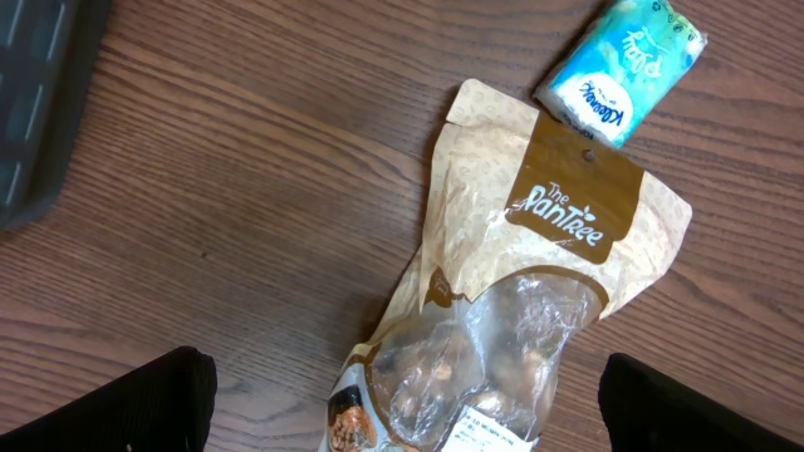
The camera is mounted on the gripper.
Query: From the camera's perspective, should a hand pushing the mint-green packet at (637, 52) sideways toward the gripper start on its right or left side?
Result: Right
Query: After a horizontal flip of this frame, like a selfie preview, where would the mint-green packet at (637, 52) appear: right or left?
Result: Left
